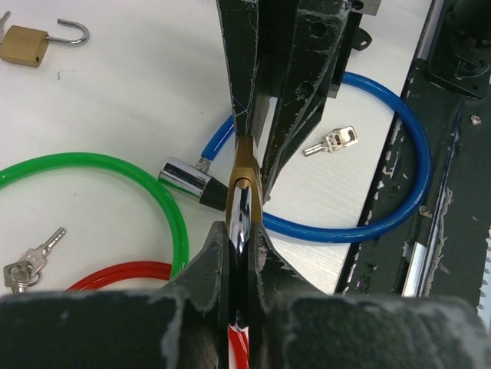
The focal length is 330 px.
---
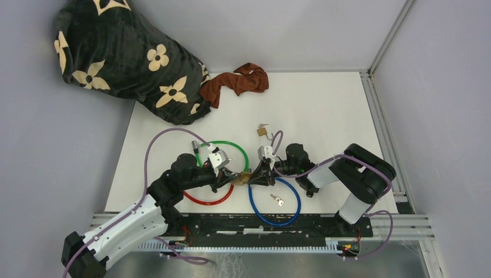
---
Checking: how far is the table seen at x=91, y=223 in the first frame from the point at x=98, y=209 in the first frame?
roughly 1 centimetre
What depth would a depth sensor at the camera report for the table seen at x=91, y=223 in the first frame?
roughly 26 centimetres
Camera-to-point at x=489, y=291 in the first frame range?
roughly 29 centimetres
